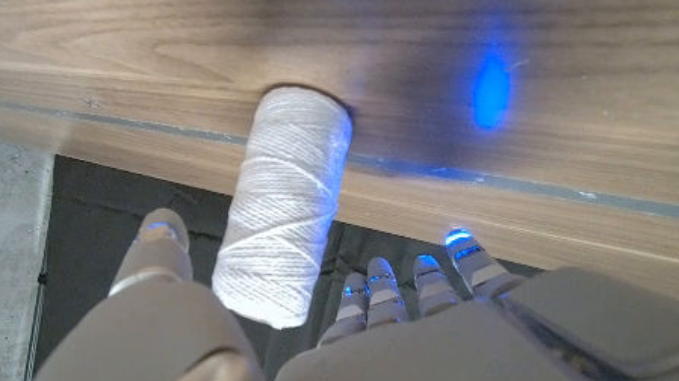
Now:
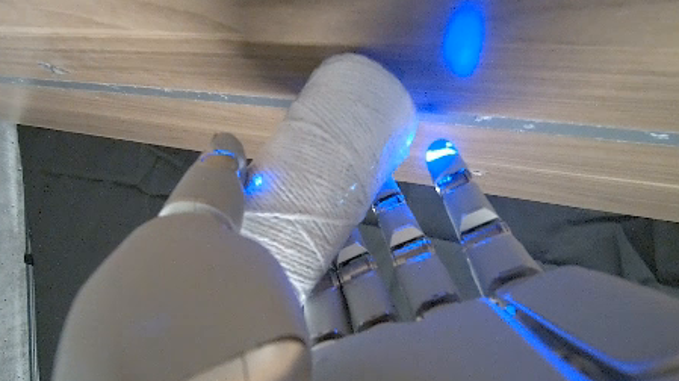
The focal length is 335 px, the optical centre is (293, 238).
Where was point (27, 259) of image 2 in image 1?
[41, 279]
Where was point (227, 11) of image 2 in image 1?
[223, 65]
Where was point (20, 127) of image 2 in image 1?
[57, 157]
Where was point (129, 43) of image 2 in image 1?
[151, 85]
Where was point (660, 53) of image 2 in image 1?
[545, 118]
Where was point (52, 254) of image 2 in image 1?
[64, 276]
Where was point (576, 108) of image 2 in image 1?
[509, 163]
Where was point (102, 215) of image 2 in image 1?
[116, 243]
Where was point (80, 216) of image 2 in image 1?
[97, 243]
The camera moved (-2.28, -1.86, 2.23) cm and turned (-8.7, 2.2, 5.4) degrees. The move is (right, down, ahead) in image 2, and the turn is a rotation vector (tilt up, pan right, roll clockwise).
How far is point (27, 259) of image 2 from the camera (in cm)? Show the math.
Same point in image 1: (41, 279)
Lens distortion: small
Without the rotation = (41, 279) rotated by (8.7, -2.2, -5.4) degrees = (26, 253)
Parallax in y = 253 − 259 = -6 px, too small to triangulate
Estimated depth ≈ 85.8 cm
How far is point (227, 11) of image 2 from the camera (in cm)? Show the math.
Same point in image 1: (223, 65)
Lens distortion: small, but non-square pixels can throw off triangulation
Estimated depth ≈ 11.9 cm
